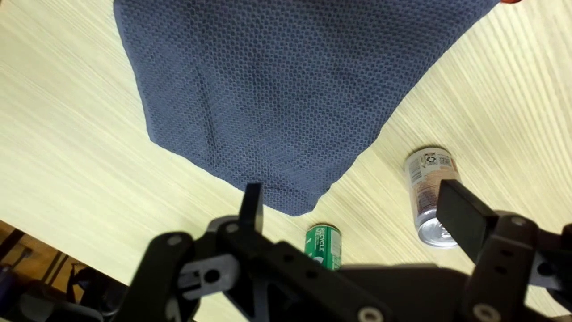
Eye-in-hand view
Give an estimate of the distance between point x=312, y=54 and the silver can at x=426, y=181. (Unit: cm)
My estimate is 18 cm.

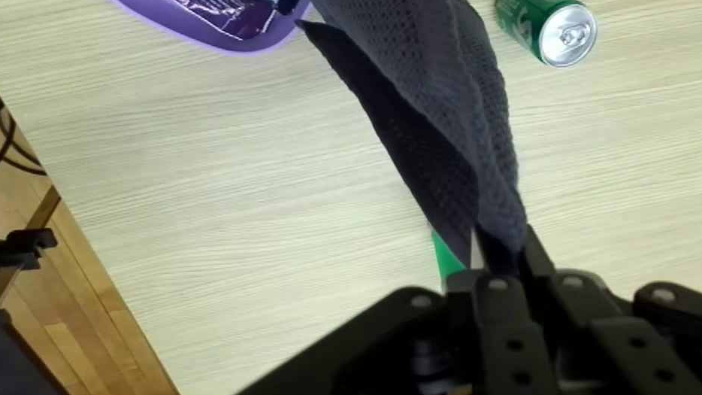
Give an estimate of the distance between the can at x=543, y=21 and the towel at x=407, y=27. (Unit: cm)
My estimate is 32 cm.

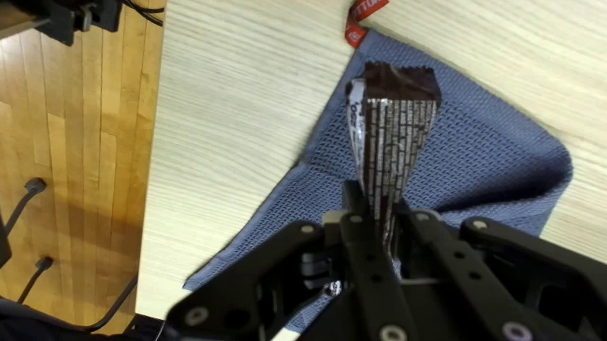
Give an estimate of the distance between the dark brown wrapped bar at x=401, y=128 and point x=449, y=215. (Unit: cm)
My estimate is 18 cm.

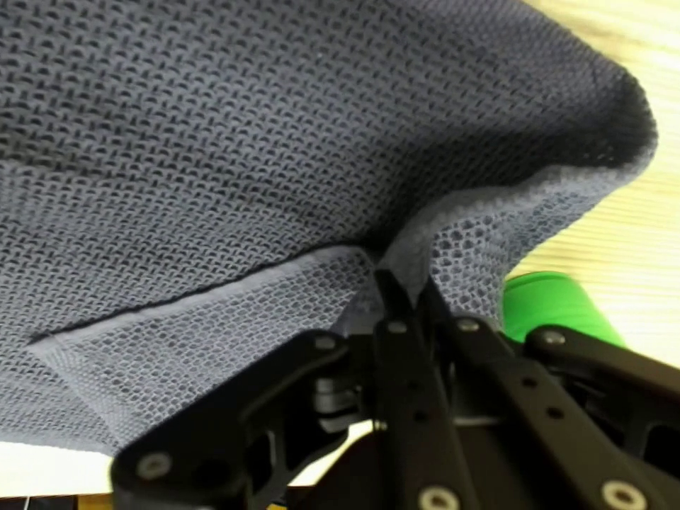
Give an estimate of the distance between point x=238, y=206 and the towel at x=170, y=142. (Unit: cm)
My estimate is 4 cm.

